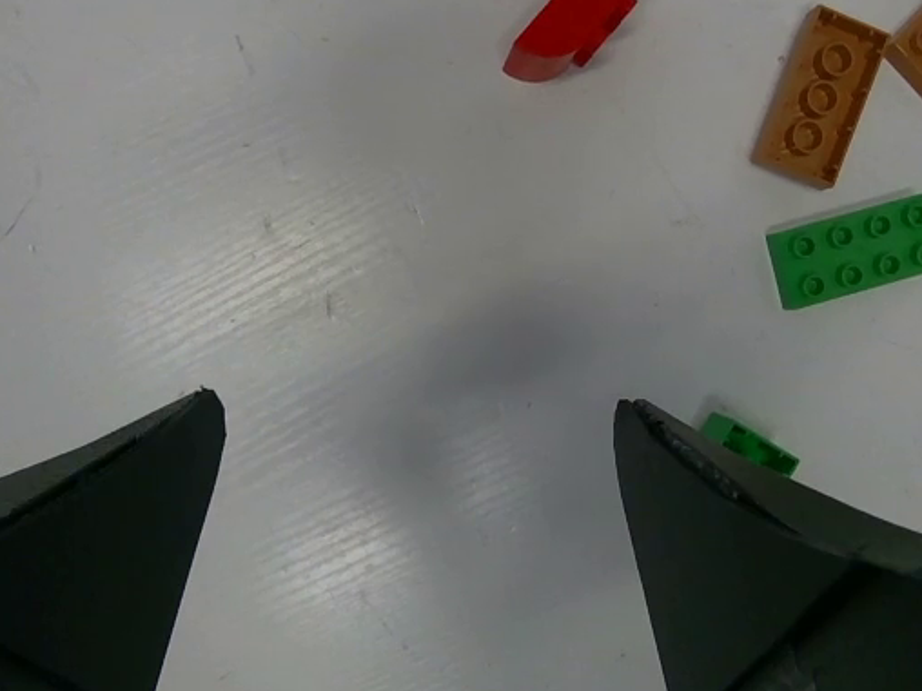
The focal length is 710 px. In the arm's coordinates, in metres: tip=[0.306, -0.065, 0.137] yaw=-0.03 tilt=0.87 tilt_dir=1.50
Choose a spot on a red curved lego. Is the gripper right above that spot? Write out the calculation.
Red curved lego: at (594, 0)
Where the gripper would land: (416, 367)
Gap right in the picture ≈ 0.060 m
Gap up in the picture ≈ 0.130 m
Picture right, in the arm's axes = (cos(yaw), sin(yaw)) = (cos(-0.03), sin(-0.03)) = (1.000, -0.030)
Picture up, in the arm's axes = (-sin(yaw), cos(yaw)) = (0.030, 1.000)
Move = gap right × picture right + gap up × picture up = 0.060 × (1.000, -0.030) + 0.130 × (0.030, 1.000) = (0.064, 0.128) m
Target = tip + move = (0.306, -0.065) + (0.064, 0.128) = (0.370, 0.063) m
Length of the move = √(0.064² + 0.128²) = 0.143 m
Lined up (within 0.02 m)? 0.143 ≥ 0.02, so no
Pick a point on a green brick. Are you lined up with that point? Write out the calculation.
Green brick: at (843, 254)
Where the gripper would land: (416, 367)
Gap right in the picture ≈ 0.168 m
Gap up in the picture ≈ 0.046 m
Picture right, in the arm's axes = (cos(yaw), sin(yaw)) = (cos(-0.03), sin(-0.03)) = (1.000, -0.030)
Picture up, in the arm's axes = (-sin(yaw), cos(yaw)) = (0.030, 1.000)
Move = gap right × picture right + gap up × picture up = 0.168 × (1.000, -0.030) + 0.046 × (0.030, 1.000) = (0.169, 0.041) m
Target = tip + move = (0.306, -0.065) + (0.169, 0.041) = (0.475, -0.024) m
Length of the move = √(0.169² + 0.041²) = 0.174 m
Lined up (within 0.02 m)? 0.174 ≥ 0.02, so no
